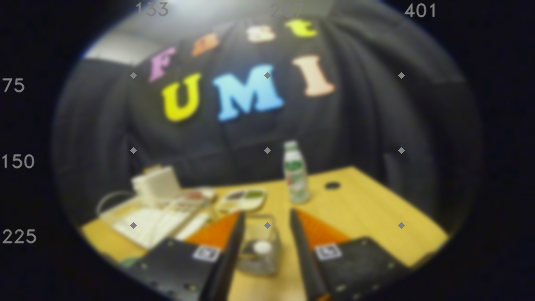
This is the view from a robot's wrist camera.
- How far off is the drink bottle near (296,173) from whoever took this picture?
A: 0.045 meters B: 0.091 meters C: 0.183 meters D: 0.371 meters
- D
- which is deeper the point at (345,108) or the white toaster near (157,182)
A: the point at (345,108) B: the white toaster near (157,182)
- A
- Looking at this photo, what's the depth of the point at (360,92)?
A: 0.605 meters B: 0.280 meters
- A
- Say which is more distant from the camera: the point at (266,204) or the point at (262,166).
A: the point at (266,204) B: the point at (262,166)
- B
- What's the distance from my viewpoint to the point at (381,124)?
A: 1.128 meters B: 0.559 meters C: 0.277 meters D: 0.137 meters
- B
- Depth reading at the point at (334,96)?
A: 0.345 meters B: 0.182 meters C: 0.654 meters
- C
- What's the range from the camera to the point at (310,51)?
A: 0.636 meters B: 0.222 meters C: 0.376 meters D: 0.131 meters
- A
